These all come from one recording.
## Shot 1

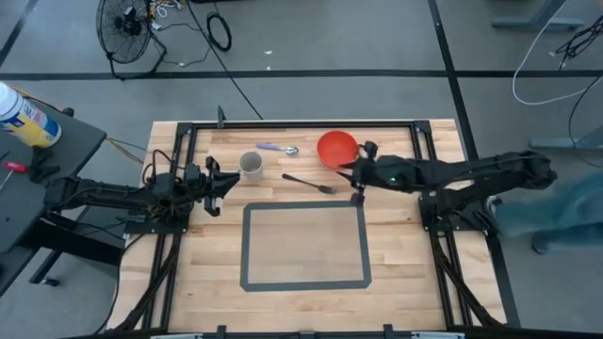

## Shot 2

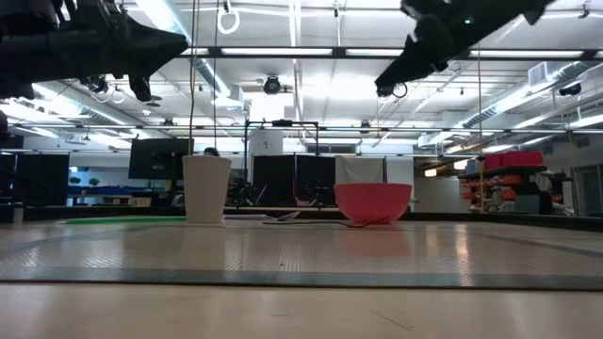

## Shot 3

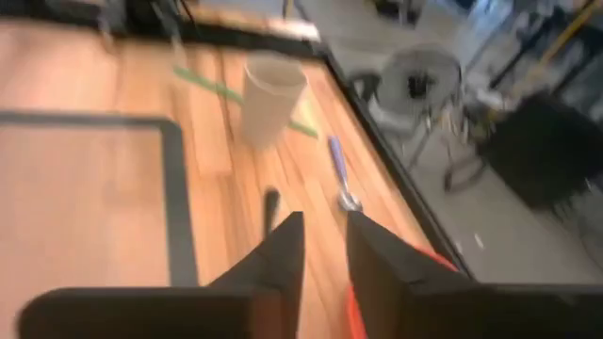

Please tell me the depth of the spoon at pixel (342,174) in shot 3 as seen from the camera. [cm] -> 45.3 cm
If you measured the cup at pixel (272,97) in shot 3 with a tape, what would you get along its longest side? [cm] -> 12.3 cm
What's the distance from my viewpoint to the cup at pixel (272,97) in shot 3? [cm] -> 36.8 cm
